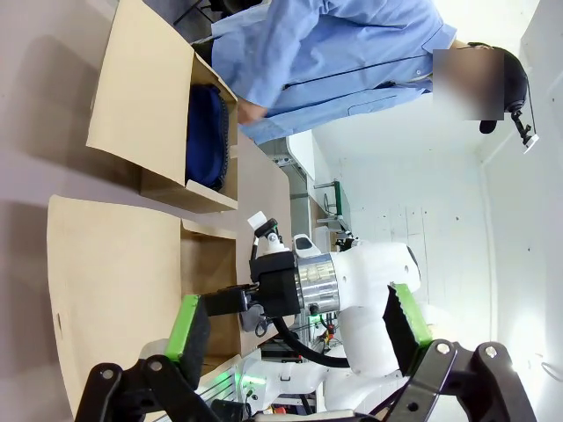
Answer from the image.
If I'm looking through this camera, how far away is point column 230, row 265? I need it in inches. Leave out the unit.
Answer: 23.3
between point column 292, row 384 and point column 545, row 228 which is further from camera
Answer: point column 545, row 228
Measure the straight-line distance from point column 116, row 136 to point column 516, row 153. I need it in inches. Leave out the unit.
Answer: 142.5
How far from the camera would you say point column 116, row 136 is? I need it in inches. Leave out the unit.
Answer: 11.5
